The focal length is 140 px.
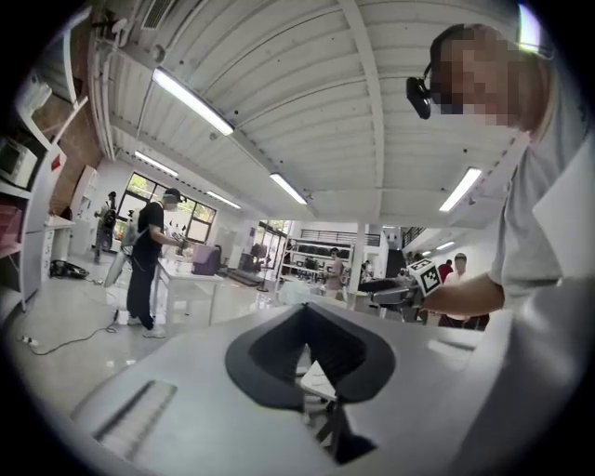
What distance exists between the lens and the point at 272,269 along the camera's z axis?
18.491ft

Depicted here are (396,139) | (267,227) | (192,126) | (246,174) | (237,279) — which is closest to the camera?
(396,139)

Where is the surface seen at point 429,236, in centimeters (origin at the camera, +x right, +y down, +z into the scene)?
(448.9, 0.3, 388.9)

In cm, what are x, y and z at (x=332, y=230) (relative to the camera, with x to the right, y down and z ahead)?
(147.0, -30.0, 640.6)

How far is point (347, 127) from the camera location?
60.14 inches

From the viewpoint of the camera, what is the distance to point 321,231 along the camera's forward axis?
6405mm

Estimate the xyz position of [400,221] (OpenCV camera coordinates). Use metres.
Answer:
(2.813, -0.420, 3.468)

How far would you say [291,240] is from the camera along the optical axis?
445.0 centimetres

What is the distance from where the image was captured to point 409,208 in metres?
2.985

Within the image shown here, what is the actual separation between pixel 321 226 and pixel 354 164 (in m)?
4.343

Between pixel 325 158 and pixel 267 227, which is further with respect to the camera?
pixel 267 227

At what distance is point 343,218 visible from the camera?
4.272 m

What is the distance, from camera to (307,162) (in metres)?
2.383

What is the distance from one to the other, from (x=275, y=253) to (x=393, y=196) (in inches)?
179.65

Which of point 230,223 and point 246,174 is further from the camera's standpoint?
point 230,223

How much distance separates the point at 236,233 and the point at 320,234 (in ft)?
12.280

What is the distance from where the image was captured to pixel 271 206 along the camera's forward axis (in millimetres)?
4918

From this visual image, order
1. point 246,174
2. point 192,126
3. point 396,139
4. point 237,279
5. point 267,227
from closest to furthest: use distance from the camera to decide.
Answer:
point 396,139, point 192,126, point 246,174, point 237,279, point 267,227

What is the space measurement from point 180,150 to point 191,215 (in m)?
2.879

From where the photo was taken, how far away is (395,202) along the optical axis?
2.908 metres

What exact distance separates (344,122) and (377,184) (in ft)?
4.136

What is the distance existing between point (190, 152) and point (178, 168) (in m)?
1.018

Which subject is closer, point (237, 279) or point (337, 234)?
point (237, 279)
